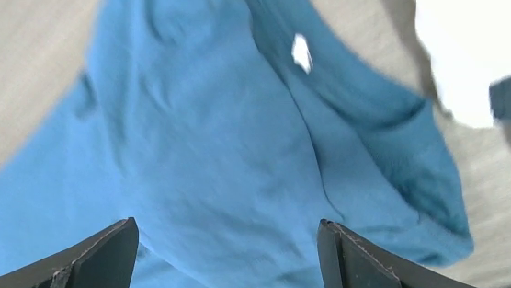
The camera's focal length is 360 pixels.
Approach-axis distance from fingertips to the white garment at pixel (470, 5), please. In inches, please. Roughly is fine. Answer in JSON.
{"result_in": 3}

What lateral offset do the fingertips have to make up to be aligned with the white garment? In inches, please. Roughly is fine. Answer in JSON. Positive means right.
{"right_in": 4}

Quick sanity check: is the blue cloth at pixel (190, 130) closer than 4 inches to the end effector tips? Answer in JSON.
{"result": false}

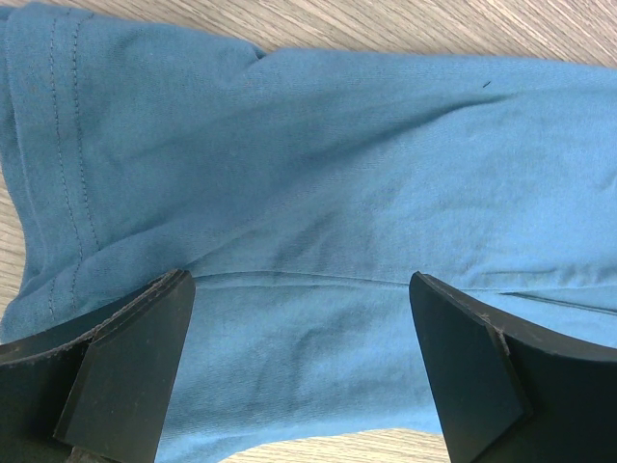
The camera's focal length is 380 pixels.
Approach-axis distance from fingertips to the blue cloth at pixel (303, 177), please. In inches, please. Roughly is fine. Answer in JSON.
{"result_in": 2}

